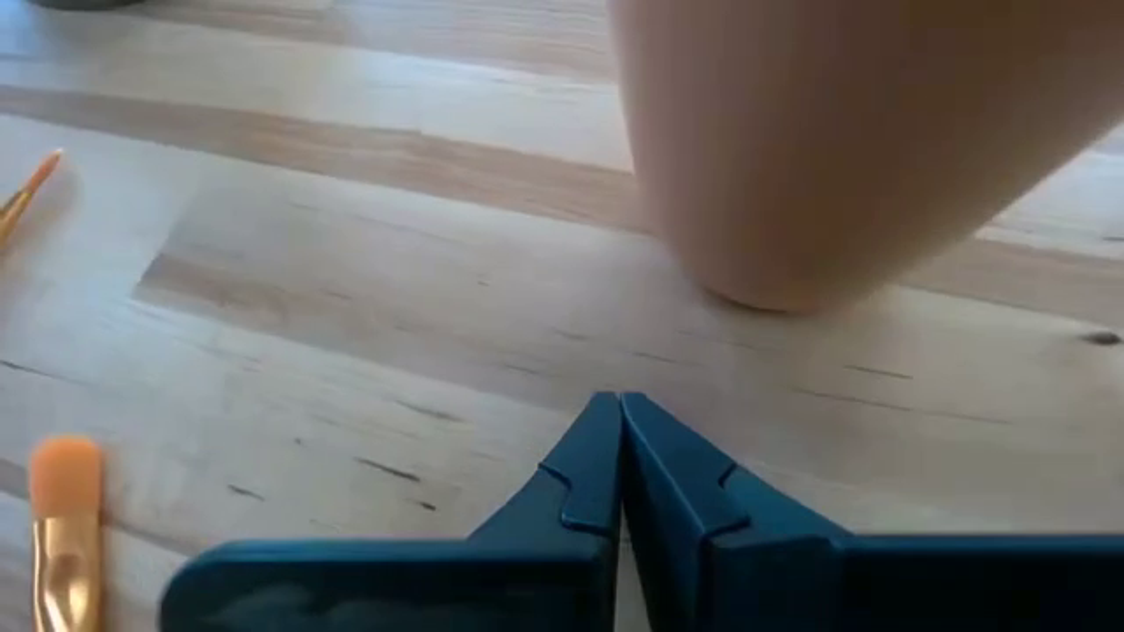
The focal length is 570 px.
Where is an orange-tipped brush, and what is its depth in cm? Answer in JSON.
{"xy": [64, 509], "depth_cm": 11.4}
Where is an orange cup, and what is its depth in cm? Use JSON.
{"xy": [826, 143], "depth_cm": 6.1}
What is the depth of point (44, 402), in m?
0.127
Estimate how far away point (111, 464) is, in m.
0.119
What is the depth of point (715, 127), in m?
0.069
